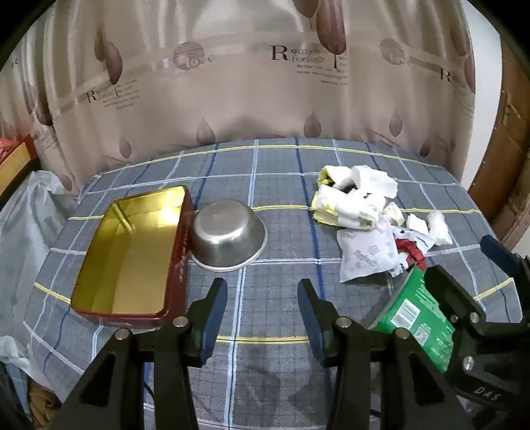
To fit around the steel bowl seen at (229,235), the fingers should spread 11.3 cm.
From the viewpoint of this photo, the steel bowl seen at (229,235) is 26.3 cm away.
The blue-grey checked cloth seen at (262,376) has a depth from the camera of 17.2 cm.
